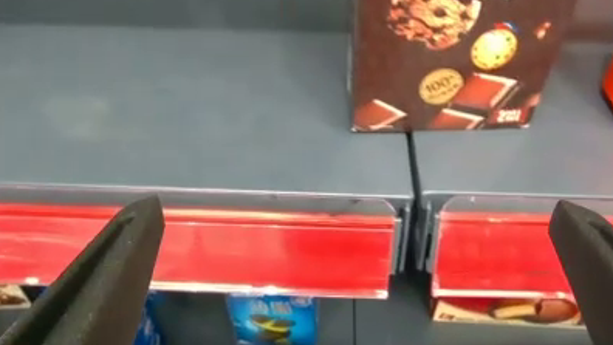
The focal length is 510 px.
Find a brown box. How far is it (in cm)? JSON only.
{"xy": [462, 16], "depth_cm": 20.9}
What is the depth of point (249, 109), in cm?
26.8
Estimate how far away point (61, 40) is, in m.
0.311
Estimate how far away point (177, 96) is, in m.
0.275
